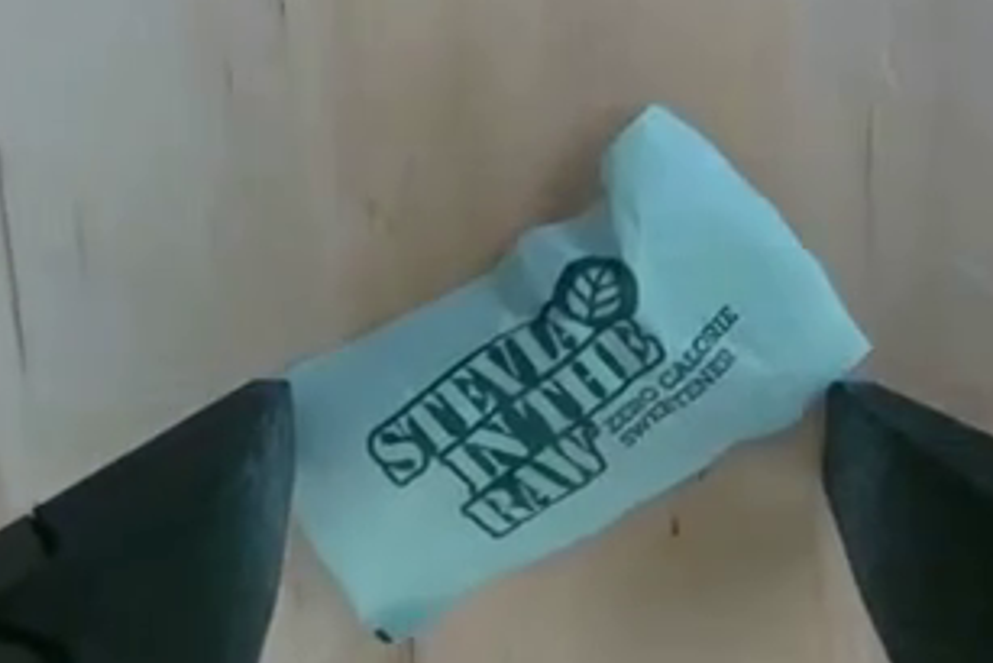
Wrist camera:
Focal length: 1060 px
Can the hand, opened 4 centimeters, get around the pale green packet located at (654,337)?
Yes.
